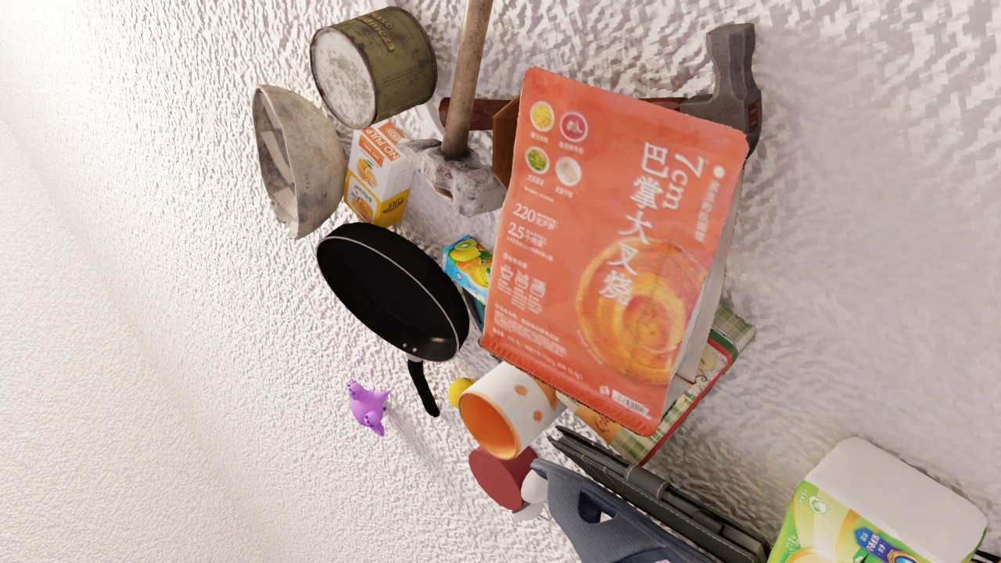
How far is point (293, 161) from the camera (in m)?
0.789
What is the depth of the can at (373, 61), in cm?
63.6
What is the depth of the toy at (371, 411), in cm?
112.0
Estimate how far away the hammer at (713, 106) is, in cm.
55.6
